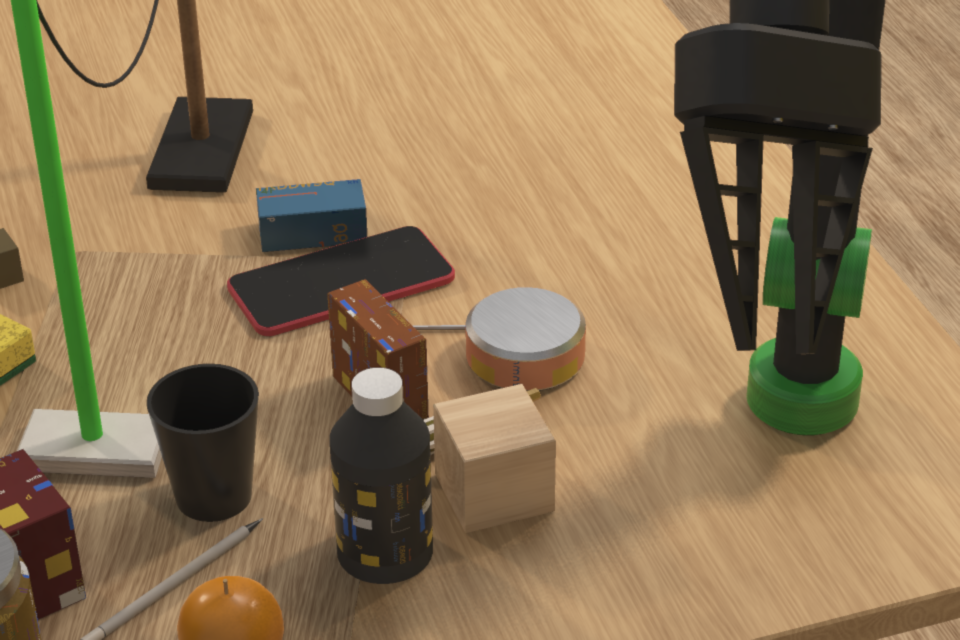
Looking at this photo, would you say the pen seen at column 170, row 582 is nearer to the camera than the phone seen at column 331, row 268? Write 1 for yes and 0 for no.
1
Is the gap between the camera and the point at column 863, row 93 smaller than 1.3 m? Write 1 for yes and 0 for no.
1
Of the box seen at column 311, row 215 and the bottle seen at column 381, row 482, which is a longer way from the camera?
box
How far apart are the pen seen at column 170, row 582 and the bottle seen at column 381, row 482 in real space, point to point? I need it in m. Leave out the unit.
0.15
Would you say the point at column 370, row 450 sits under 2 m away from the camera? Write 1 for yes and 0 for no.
1
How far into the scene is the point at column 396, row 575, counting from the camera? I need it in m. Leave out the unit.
1.27
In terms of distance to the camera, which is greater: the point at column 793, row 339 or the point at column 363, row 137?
point at column 363, row 137
